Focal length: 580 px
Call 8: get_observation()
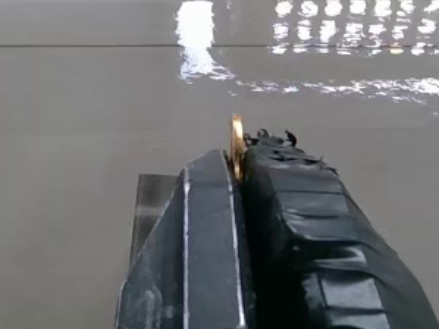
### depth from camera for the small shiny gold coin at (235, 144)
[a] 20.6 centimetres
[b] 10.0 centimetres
b

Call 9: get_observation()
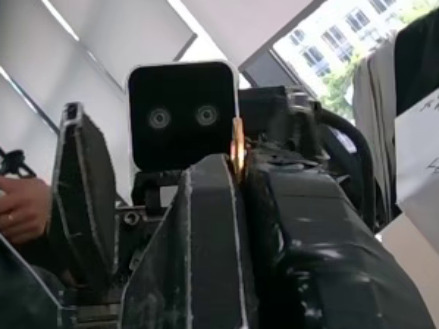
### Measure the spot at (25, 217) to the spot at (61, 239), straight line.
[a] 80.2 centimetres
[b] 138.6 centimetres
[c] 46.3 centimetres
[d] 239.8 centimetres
a

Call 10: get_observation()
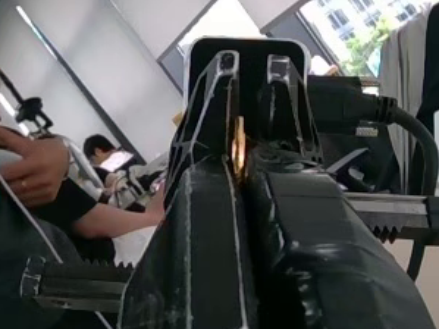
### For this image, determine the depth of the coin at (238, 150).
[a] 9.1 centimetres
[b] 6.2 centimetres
a

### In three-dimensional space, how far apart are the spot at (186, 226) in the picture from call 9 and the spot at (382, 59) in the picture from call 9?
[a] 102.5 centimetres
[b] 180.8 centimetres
a

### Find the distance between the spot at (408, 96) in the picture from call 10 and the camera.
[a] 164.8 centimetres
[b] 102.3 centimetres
b

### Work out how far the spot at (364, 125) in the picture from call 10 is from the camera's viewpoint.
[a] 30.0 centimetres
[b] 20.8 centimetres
b

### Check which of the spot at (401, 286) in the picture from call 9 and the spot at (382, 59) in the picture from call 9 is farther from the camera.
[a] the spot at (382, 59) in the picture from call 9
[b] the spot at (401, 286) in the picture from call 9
a

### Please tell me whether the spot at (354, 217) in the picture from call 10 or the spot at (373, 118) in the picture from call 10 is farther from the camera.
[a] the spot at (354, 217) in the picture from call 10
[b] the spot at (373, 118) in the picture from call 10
b

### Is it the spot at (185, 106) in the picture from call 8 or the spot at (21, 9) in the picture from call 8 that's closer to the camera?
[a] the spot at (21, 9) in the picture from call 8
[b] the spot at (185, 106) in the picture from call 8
b

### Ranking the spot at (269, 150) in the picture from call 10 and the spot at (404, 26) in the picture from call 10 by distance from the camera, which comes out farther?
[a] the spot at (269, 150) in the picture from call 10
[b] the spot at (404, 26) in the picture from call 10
b

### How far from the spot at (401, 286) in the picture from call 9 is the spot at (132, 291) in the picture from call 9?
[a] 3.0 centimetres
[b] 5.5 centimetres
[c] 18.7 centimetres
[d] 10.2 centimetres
a

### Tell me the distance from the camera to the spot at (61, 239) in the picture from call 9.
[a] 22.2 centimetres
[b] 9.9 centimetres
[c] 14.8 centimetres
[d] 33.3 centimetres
c

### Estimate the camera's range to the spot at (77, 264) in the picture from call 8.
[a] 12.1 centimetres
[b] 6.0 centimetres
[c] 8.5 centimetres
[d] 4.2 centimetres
a

